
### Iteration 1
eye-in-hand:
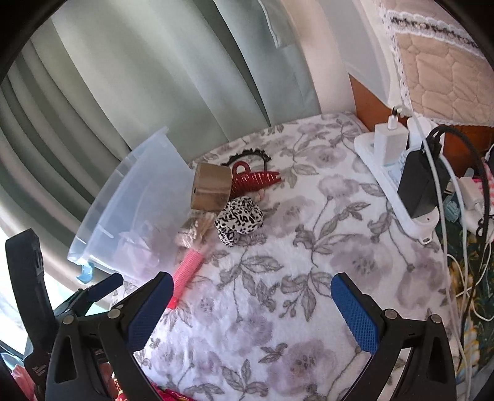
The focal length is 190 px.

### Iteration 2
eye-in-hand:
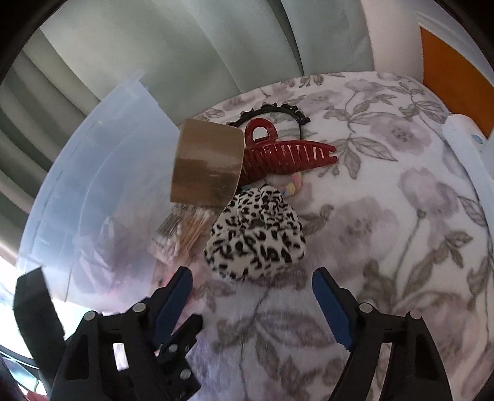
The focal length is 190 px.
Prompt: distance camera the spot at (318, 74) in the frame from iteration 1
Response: 32.0 centimeters

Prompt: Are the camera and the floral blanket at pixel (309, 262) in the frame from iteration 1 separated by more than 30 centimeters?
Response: no

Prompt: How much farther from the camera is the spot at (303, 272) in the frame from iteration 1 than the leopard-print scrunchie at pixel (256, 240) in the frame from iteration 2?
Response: 9.2 centimeters

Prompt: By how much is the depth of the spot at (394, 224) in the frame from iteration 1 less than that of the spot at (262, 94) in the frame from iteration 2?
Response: 9.1 centimeters

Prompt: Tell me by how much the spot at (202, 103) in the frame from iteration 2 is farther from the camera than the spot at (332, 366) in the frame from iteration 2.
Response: 22.7 centimeters

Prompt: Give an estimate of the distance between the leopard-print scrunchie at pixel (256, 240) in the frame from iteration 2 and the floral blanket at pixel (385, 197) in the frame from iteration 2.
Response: 11.2 centimeters

